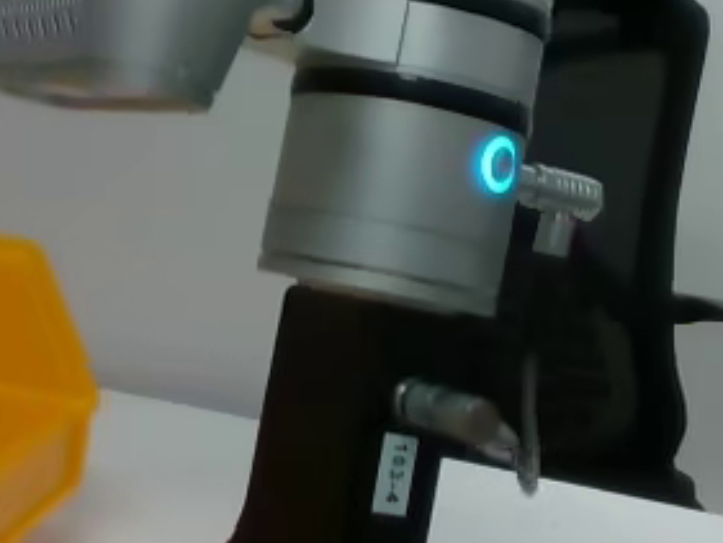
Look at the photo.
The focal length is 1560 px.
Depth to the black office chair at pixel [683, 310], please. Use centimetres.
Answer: Its depth is about 185.8 centimetres.
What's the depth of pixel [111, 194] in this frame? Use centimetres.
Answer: Somewhere near 89.0 centimetres.
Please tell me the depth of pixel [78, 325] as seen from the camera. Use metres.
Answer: Approximately 0.908 metres.
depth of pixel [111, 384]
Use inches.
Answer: Close to 35.9 inches.
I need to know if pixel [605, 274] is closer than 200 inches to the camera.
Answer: yep
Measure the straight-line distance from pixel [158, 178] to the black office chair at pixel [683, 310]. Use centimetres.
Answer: It's about 109.1 centimetres.
